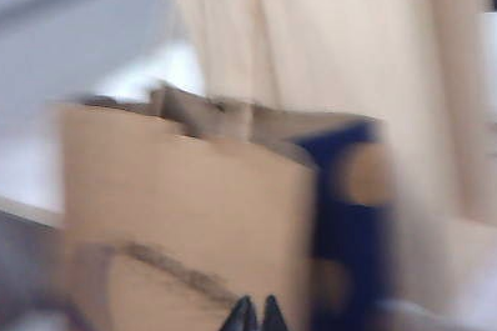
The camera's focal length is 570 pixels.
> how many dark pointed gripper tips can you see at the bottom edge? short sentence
There are two dark pointed tips at the bottom edge.
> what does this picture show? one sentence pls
A blurry wrist-camera view of an open brown paper bag with a dark blue side, with dark gripper tips at the bottom edge and pale beige material behind it.
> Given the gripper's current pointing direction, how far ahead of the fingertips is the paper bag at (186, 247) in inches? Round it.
6 inches
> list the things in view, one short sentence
A brown and blue paper bag, two dark gripper tips, and a pale beige surface or cloth in the background.
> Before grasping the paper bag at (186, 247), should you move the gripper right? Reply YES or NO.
NO
